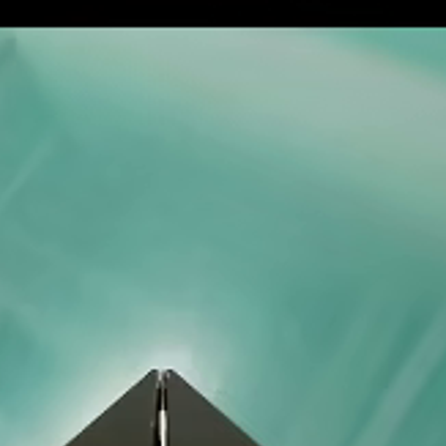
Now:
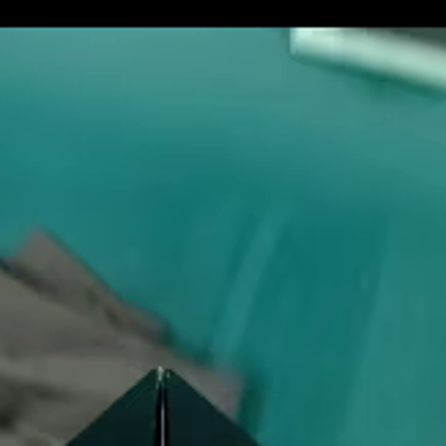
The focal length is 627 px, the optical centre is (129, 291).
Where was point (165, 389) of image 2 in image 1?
on the gripper
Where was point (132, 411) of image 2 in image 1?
on the gripper
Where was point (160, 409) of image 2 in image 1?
on the gripper
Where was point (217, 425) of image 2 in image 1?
on the gripper
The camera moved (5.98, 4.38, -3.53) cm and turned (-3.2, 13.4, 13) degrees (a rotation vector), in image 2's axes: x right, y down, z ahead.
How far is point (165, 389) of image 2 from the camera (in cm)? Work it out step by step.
Match in image 1: it moves with the camera, so can't triangulate
Depth ≈ 15.1 cm
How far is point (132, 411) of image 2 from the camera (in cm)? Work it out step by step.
Match in image 1: it moves with the camera, so can't triangulate
Depth ≈ 13.7 cm
